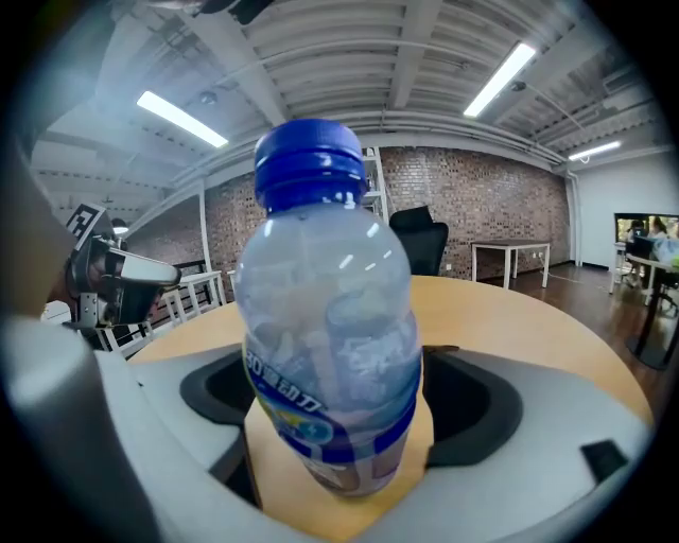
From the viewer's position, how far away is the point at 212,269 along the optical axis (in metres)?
2.607

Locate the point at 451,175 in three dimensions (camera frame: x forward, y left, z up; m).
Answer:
(1.994, -1.752, 1.505)

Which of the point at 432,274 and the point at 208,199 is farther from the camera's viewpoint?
the point at 208,199

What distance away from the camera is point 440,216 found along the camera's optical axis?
2.133 meters

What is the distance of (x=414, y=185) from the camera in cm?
208.0

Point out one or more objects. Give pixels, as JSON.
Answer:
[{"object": "bottle", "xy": [330, 351]}]

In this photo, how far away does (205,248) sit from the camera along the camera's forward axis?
2511mm

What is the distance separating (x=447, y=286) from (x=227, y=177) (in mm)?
3418

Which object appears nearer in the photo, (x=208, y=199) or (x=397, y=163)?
(x=397, y=163)

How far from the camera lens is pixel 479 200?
202.0 centimetres

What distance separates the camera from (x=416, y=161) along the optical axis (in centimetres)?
200.9

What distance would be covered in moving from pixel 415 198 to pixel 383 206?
910 millimetres

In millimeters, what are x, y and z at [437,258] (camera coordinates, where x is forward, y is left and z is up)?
(960, -646, 89)

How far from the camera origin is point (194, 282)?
1466mm

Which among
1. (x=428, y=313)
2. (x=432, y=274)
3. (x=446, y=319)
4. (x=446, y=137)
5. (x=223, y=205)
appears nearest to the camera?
(x=446, y=319)

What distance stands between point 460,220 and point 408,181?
1.022 metres

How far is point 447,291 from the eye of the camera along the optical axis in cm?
42.2

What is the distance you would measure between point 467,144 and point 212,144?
3706mm
